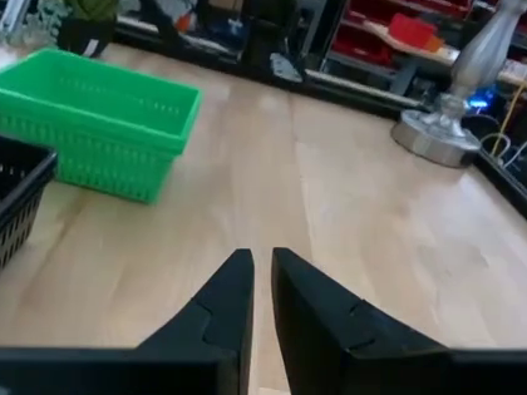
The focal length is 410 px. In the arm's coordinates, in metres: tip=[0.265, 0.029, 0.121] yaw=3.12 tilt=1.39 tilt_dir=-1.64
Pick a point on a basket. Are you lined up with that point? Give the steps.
Basket: pixel (50, 89)
Spot straight below the gripper: below the picture
Gap right in the picture ≈ -0.154 m
Gap up in the picture ≈ 0.283 m
Picture right, in the arm's axes = (cos(yaw), sin(yaw)) = (cos(3.12), sin(3.12)) = (-1.000, 0.022)
Picture up, in the arm's axes = (-sin(yaw), cos(yaw)) = (-0.022, -1.000)
Move = gap right × picture right + gap up × picture up = -0.154 × (-1.000, 0.022) + 0.283 × (-0.022, -1.000) = (0.148, -0.286) m
Goal = tip + move = (0.265, 0.029) + (0.148, -0.286) = (0.413, -0.257) m
Distance to move = √(0.148² + (-0.286)²) = 0.322 m
Lined up (within 0.02 m)? 0.322 ≥ 0.02, so no
